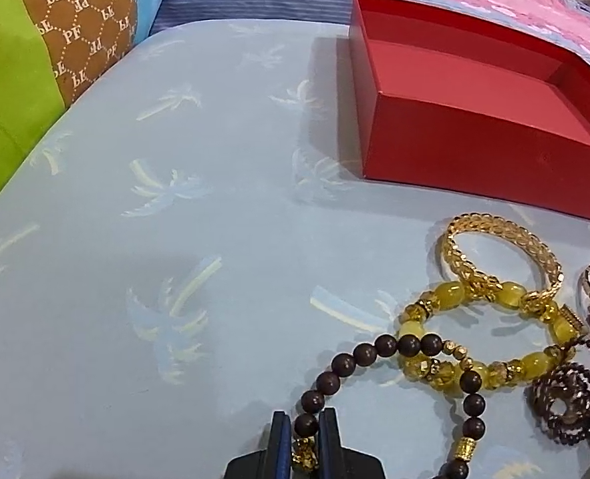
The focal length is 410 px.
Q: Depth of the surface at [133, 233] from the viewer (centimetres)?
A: Maybe 17.6 centimetres.
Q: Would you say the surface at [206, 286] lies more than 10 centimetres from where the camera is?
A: yes
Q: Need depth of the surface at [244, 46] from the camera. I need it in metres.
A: It's 0.340 metres away.
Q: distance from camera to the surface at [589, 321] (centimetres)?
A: Looks like 15.6 centimetres.
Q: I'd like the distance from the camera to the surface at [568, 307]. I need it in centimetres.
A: I'd estimate 15.4 centimetres.
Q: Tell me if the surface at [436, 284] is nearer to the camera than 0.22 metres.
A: yes
